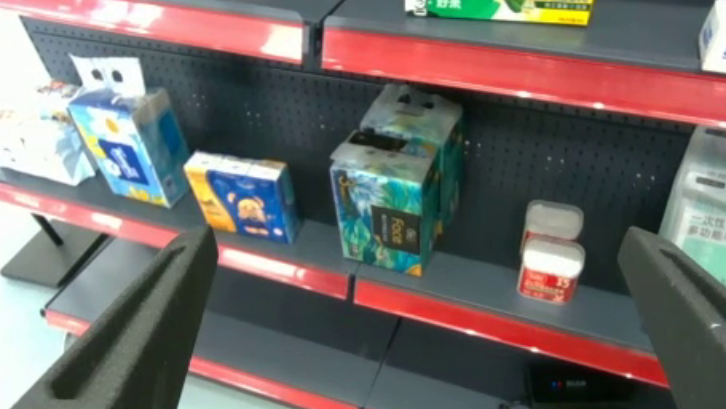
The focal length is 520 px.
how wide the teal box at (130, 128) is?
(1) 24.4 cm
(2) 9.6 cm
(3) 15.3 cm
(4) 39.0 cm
(3)

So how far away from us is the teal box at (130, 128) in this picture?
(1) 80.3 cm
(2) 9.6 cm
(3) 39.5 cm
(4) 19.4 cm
(1)

